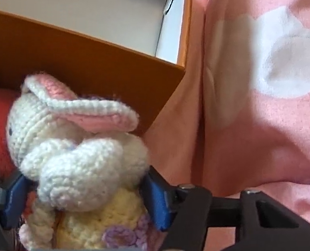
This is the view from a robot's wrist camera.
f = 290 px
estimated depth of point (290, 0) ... 9.1 inches
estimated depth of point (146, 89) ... 7.4 inches
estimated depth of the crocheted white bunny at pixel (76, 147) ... 4.7 inches
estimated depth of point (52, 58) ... 6.9 inches
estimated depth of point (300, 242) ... 2.5 inches
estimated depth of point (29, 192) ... 4.4 inches
